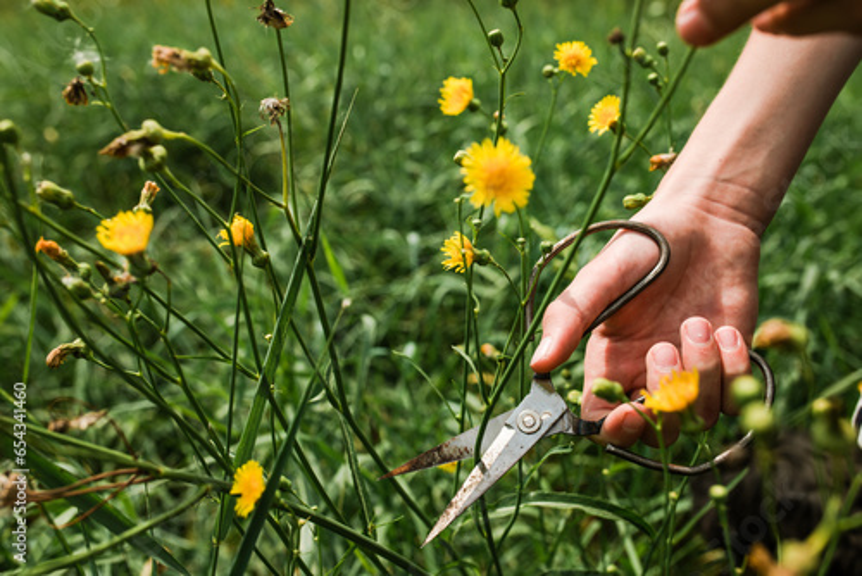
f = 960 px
What gripper opening do I need for the scissor handle at (621, 304)?
Answer:
Width-wise, the scissor handle at (621, 304) comes in at 8.1 cm.
How long is the scissor handle at (621, 304) from one end to the other?
Answer:
Along its longest axis, the scissor handle at (621, 304) measures 12.4 cm.
What is the true 3D distance from the leaf at (576, 506) to the metal scissor blade at (507, 447)?
Answer:
A string stretched from the leaf at (576, 506) to the metal scissor blade at (507, 447) would measure 3.7 cm.
Check the length of the metal scissor blade at (507, 447).
Answer:
Measured along its longest side, the metal scissor blade at (507, 447) is about 8.5 cm.
